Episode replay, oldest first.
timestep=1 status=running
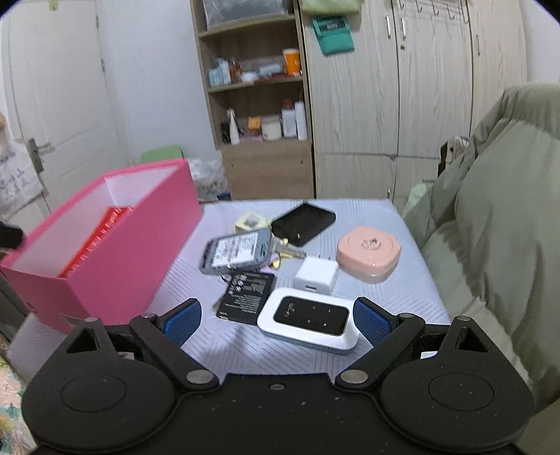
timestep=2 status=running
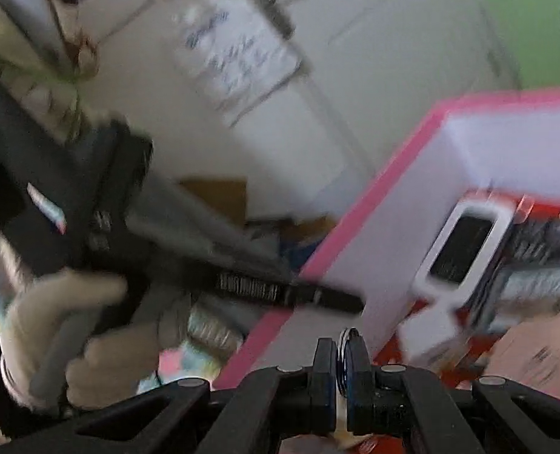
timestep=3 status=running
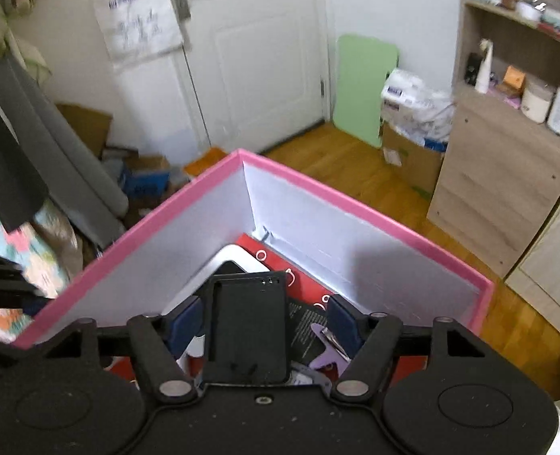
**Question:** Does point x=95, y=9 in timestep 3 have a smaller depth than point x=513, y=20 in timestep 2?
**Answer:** yes

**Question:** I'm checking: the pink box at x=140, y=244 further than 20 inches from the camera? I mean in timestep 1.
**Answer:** no

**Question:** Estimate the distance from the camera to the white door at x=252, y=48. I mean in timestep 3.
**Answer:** 47.5 inches

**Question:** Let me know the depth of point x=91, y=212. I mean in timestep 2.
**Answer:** 9.0 inches

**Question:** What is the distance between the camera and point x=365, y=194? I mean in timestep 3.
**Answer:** 52.5 inches

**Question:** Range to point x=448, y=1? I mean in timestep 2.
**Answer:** 59.4 inches

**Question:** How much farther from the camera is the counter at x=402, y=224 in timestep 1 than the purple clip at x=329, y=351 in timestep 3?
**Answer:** 6.8 inches

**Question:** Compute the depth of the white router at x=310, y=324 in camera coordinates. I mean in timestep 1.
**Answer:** 9.0 inches

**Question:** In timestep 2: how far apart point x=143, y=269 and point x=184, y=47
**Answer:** 44.6 inches

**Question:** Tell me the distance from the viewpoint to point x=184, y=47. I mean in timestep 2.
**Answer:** 47.8 inches

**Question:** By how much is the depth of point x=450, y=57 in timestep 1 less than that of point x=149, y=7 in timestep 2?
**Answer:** 15.7 inches

